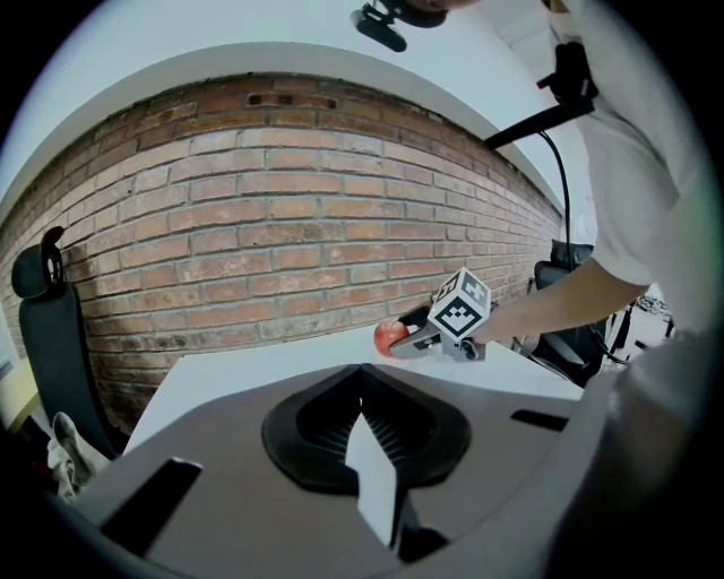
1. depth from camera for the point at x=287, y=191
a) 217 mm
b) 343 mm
b) 343 mm
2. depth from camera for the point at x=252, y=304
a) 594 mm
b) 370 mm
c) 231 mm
b) 370 mm
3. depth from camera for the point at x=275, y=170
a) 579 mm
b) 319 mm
b) 319 mm
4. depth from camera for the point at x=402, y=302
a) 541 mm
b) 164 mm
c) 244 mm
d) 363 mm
a) 541 mm
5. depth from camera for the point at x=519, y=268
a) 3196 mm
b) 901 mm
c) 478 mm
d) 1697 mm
b) 901 mm
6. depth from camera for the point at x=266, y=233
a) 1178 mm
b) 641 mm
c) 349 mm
c) 349 mm
